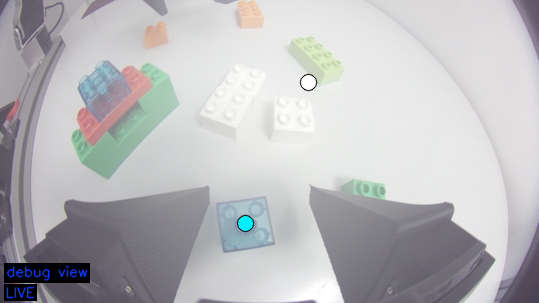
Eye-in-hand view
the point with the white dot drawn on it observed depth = 191 mm
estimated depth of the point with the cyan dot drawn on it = 106 mm
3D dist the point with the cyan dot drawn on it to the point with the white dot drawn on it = 151 mm
